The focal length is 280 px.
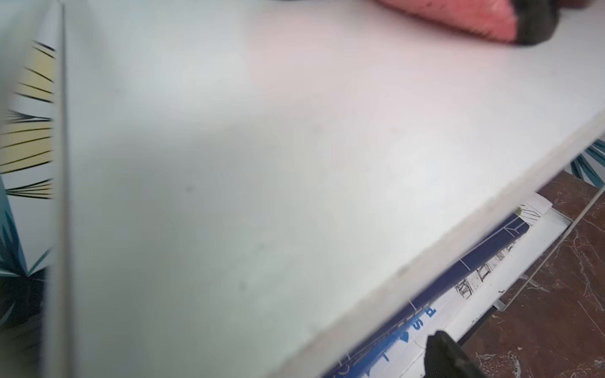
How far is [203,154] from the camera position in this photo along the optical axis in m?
0.056

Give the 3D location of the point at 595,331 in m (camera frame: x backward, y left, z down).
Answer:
(-0.330, -0.377, 0.171)

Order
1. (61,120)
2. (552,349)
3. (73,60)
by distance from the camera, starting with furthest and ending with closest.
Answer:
(552,349), (73,60), (61,120)

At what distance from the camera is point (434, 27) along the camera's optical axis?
96 mm

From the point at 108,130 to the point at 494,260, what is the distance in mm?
239

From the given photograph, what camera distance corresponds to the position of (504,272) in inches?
8.02

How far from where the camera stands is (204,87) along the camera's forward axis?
0.076 metres

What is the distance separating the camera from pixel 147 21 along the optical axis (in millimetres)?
119

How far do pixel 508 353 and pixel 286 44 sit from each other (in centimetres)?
42.0

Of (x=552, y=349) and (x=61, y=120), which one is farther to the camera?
(x=552, y=349)

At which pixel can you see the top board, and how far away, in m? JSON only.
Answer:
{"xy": [276, 149], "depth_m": 0.055}

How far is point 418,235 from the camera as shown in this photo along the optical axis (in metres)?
0.038

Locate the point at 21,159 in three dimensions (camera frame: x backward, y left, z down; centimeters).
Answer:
(-34.4, 30.6, -3.1)

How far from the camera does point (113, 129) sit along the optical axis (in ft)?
0.218

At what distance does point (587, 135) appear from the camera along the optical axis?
5.4cm

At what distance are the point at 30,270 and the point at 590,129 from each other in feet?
1.822

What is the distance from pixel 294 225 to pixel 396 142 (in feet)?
0.084

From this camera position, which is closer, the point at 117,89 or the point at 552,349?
the point at 117,89
